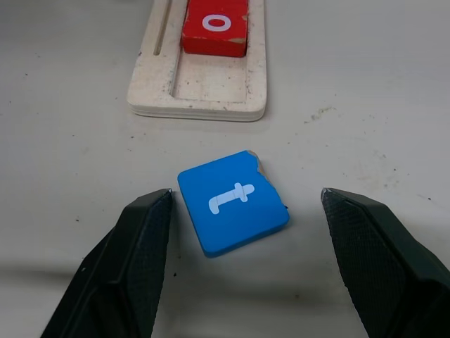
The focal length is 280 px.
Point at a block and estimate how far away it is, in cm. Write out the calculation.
Pixel: (214, 29)
Opposite edges: (183, 28), (247, 28)
Size in pixels = 247 - 183 = 64 px
Physical size ≈ 3.0 cm
Distance from the camera = focal length * physical size / size in pixels = 280 * 3.0 / 64 = 13.1 cm
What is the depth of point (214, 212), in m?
0.092
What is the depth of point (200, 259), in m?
0.090
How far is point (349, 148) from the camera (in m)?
0.111
